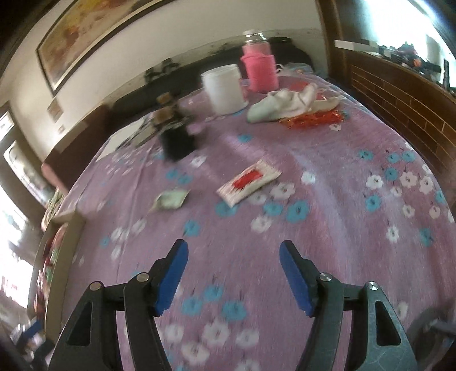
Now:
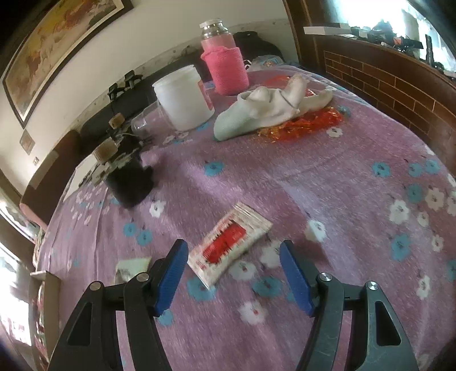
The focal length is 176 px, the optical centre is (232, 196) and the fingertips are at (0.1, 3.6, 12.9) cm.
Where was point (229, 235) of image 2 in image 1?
[251, 176]
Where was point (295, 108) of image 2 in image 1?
[307, 107]
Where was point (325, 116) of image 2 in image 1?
[329, 115]
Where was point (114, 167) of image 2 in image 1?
[168, 128]
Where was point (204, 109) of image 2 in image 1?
[240, 101]
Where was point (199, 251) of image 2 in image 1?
[229, 183]
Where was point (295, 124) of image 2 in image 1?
[306, 118]
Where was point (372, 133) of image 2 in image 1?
[364, 130]
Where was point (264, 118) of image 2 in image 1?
[284, 111]
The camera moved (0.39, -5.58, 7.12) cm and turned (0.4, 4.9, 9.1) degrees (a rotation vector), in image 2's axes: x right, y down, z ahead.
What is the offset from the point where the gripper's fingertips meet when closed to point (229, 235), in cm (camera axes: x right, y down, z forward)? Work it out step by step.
In image 1: (251, 176)
Lens distortion: small
Corrected for the turn = (251, 176) rotated by (-0.4, -4.9, -9.1) degrees = (233, 176)
Shift in y = 176 − 235 = -59 px
Pixels from centre = 176 − 196 = -20 px
Depth = (focal length × move down − pixels from centre × move ahead) / shift = (176 × (-5.58) − (-20) × 7.12) / (-59) = (-982.08 − (-142.4)) / (-59) = -839.68 / (-59) = 14.2 cm
Right of the camera = (x − centre x) × depth / focal length = (229 − 232) × 14.2 / 176 = -0.2 cm
Down from the camera = (y − centre y) × depth / focal length = (235 − 196) × 14.2 / 176 = 3.1 cm
Offset = (right, down, depth) − fingertips = (-0.2, 3.1, 14.2) − (0.1, 3.6, 12.9) = (-0.3, -0.5, 1.3) cm
Is that point where the fingertips would close? maybe
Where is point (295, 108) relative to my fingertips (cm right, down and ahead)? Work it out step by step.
In image 1: (307, 107)
Lens distortion: too large to triangulate
Depth ≈ 17.1 cm
Right of the camera ≈ 7.1 cm
Down from the camera ≈ -9.9 cm
Offset = (right, down, depth) − fingertips = (7.1, -9.9, 17.1) − (0.1, 3.6, 12.9) = (7.0, -13.5, 4.2) cm
Is that point where the fingertips would close? no
